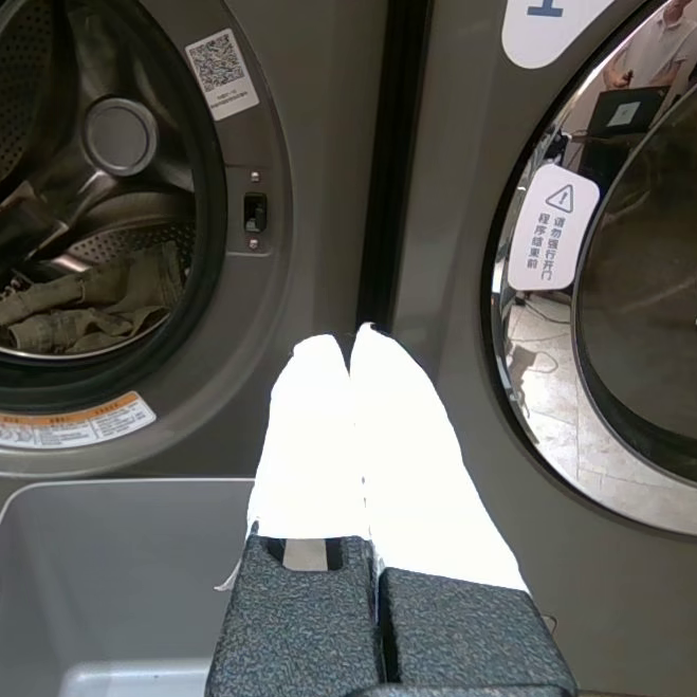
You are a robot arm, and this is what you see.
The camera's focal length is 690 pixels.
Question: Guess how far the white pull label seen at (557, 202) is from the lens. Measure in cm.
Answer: 51.8

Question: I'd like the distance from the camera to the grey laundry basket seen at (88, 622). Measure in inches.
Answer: 32.0

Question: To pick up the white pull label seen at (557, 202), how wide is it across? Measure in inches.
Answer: 2.1

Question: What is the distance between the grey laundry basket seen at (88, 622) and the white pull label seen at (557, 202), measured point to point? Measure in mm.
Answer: 679

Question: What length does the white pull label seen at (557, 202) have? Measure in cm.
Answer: 9.5

